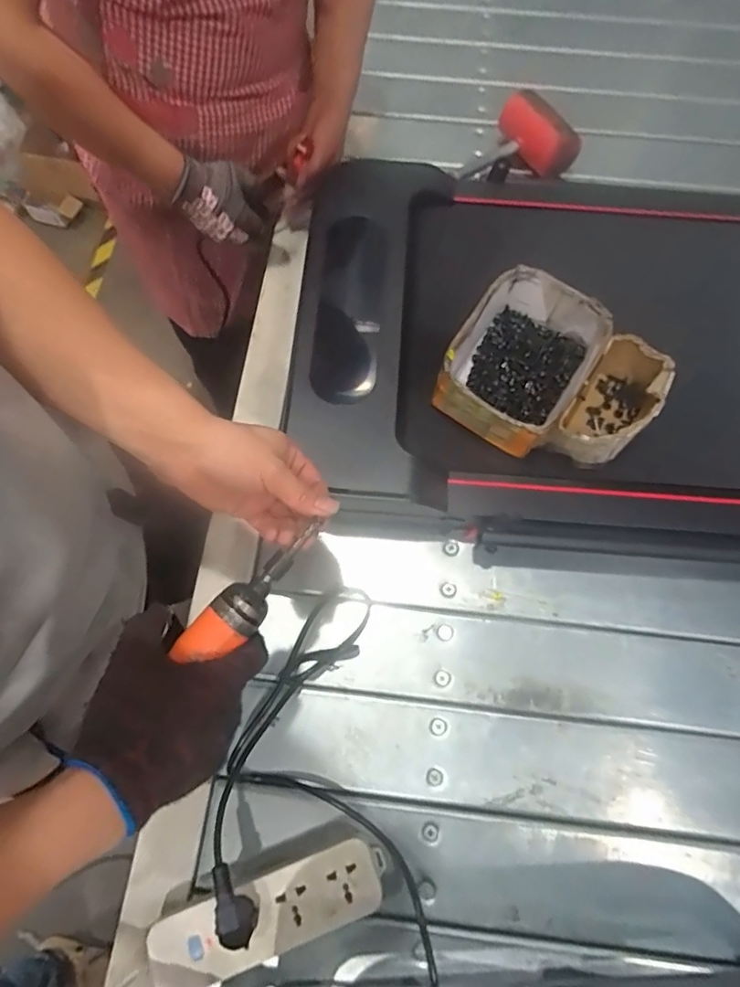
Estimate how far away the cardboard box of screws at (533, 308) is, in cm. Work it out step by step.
Endpoints: (569, 286), (473, 434)
Actual size ~ 19.9 cm
Size in the image = sqrt((569 - 473)**2 + (434 - 286)**2) = 176 px
Focal length ~ 540 px
Distance from the camera = focal length * actual size / size in the image = 540 * 19.9 / 176 = 61.1 cm
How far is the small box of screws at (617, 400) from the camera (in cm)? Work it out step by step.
Endpoints: (653, 348), (578, 464)
Actual size ~ 15.1 cm
Size in the image = sqrt((653 - 578)**2 + (464 - 348)**2) = 138 px
Distance from the camera = focal length * actual size / size in the image = 540 * 15.1 / 138 = 59.1 cm
